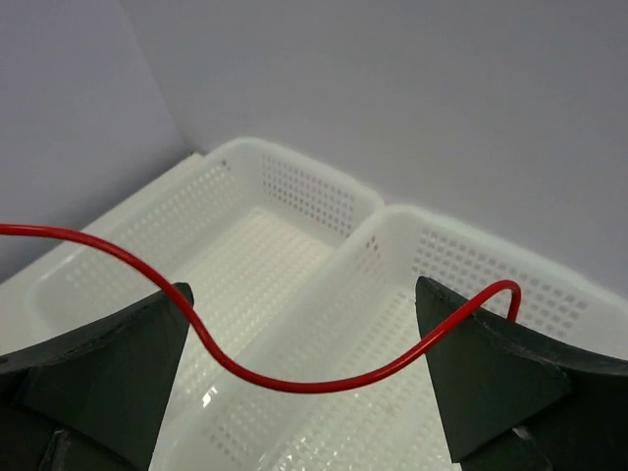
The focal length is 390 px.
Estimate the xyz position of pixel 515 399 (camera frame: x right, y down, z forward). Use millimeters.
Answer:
(39, 32, 75)

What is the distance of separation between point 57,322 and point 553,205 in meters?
0.482

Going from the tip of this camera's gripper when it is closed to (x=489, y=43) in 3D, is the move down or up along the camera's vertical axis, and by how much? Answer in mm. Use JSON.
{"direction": "up", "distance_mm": 157}

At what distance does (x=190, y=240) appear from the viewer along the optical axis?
531mm

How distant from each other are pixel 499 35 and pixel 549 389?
27.2cm

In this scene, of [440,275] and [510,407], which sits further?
[440,275]

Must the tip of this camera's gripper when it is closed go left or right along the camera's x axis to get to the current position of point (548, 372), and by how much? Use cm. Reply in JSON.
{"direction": "right", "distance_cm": 4.5}

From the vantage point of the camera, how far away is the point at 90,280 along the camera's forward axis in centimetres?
45.1

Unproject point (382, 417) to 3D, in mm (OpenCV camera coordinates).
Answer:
(64, 173, 372)

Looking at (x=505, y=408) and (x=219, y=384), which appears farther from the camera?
(x=219, y=384)

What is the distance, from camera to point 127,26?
573mm

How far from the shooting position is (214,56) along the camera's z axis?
51.2cm

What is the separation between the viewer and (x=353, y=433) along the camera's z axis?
0.365 meters

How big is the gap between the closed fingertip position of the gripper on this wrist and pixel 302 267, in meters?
0.357

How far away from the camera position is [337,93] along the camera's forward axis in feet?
1.319

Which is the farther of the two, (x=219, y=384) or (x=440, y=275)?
(x=440, y=275)

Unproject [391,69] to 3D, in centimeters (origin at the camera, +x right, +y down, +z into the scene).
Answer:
(6.6, -14.8, 33.9)

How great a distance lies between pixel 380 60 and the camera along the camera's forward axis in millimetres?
342

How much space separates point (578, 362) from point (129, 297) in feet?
1.686

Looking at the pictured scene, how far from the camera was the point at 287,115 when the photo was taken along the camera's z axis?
19.02 inches

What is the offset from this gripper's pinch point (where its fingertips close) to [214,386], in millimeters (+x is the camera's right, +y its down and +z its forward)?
(-76, 100, 161)

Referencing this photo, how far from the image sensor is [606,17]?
0.720ft

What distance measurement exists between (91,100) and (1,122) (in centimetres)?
11.9

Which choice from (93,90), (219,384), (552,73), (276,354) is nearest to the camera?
(552,73)

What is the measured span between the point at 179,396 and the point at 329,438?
0.547 ft

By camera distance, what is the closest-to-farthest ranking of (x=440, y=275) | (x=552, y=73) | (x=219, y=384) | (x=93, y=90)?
(x=552, y=73) → (x=219, y=384) → (x=440, y=275) → (x=93, y=90)

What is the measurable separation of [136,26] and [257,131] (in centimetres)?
25.6
